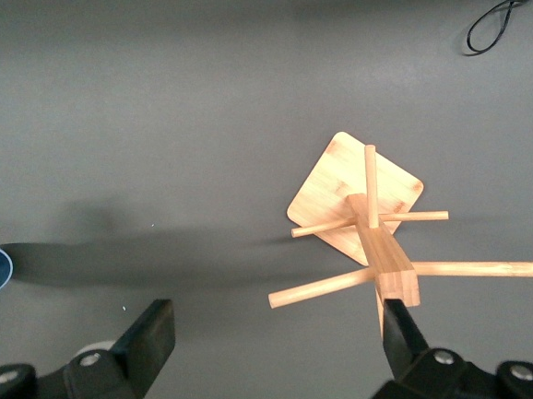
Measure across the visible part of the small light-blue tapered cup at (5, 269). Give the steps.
True size ≈ 5.8 cm
Edges: (5, 252), (5, 285)
Apparent size = 285 − 252 = 33 px
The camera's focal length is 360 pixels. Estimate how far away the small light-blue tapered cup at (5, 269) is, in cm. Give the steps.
Depth = focal length × true size / apparent size = 360 × 5.8 / 33 = 63.3 cm
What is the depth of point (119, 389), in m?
0.09
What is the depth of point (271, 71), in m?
0.56
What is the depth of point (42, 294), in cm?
62.9
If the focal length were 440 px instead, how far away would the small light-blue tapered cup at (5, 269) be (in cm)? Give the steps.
Depth = focal length × true size / apparent size = 440 × 5.8 / 33 = 77.3 cm
